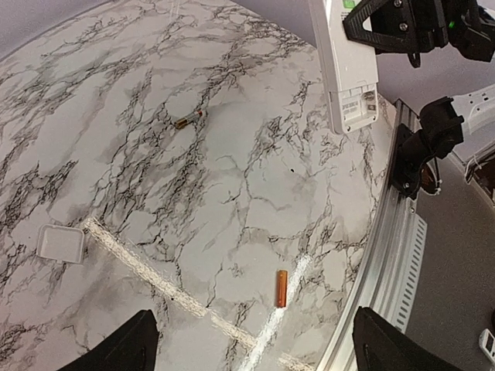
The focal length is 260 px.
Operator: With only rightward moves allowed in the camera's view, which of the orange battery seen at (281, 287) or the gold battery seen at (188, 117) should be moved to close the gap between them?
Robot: The gold battery
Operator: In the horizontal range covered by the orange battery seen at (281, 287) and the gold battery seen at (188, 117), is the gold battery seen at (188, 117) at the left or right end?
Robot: Left
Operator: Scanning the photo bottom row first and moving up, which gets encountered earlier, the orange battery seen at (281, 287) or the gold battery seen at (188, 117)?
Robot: The orange battery
